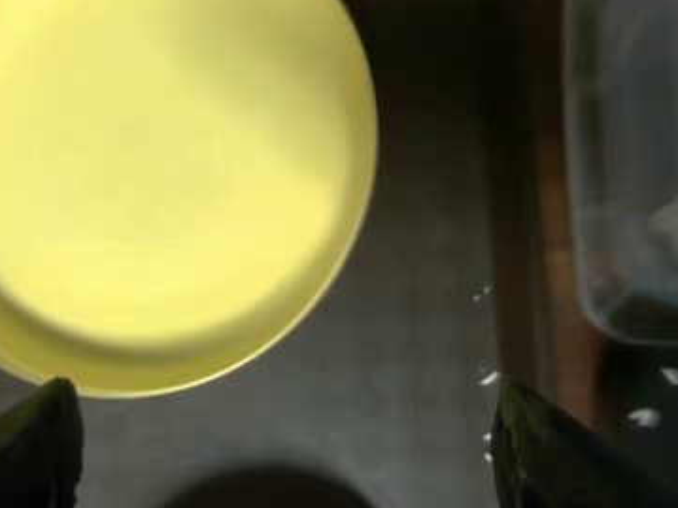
(1) In a straight line, how far is the yellow plate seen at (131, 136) from the fingertips?
1) 285 mm
2) 168 mm
Solution: 2) 168 mm
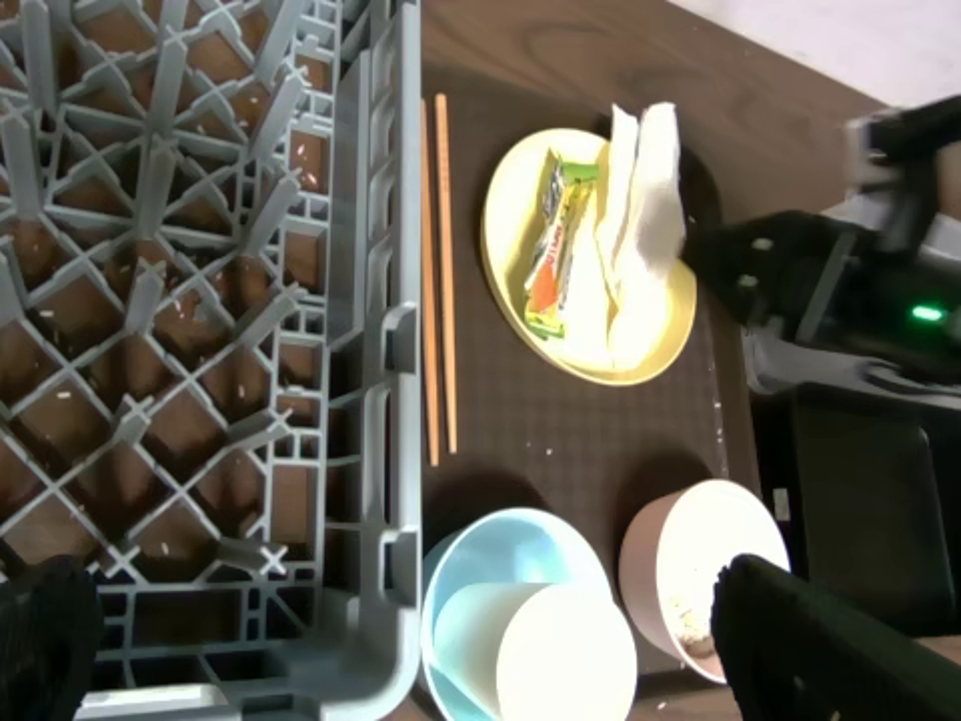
(2) In a straight line, how far is the bowl seen at (705, 523) from the fingertips?
1) 662 mm
2) 1108 mm
3) 395 mm
4) 1854 mm
Solution: 3) 395 mm
